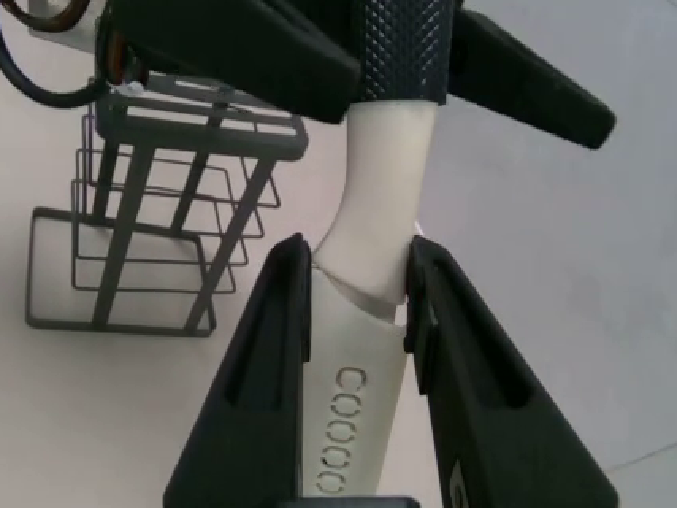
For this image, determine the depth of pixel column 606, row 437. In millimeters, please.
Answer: From the lens, pixel column 606, row 437 is about 539 millimeters away.
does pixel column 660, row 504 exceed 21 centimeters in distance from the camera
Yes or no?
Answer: yes
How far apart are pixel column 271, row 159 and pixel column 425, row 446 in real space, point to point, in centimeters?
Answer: The distance separating pixel column 271, row 159 and pixel column 425, row 446 is roughly 28.8 centimeters.
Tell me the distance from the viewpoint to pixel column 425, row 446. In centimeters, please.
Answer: Measured from the camera, pixel column 425, row 446 is 44.7 centimeters away.
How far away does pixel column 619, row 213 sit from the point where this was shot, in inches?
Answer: Seen from the camera, pixel column 619, row 213 lies at a depth of 21.4 inches.
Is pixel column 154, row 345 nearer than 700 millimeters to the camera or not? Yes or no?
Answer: yes
